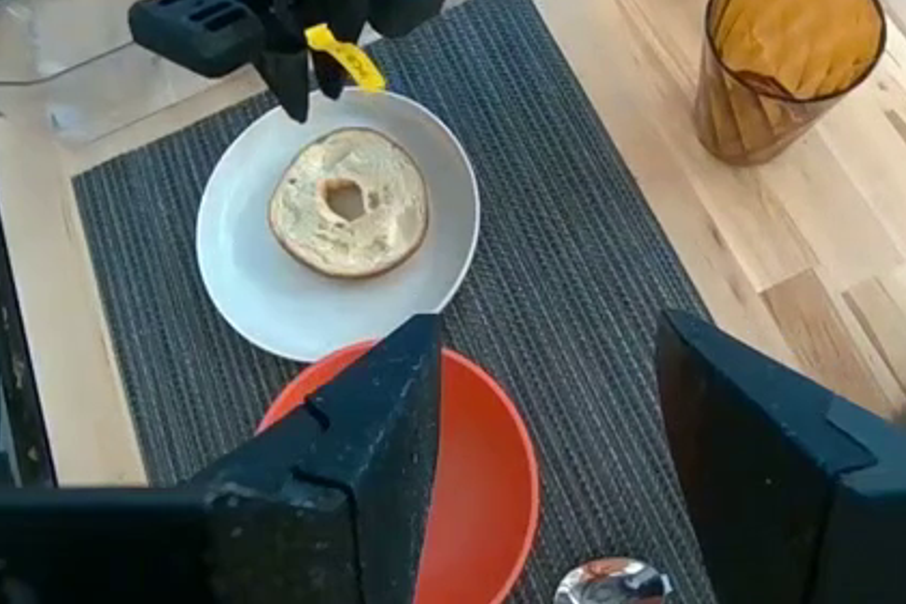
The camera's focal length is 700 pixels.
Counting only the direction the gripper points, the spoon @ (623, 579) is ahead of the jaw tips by 19 cm.
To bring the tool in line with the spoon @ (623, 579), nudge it right.
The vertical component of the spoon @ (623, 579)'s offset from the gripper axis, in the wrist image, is 26 cm down.
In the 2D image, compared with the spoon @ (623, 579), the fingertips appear higher.
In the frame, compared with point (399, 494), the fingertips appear higher.
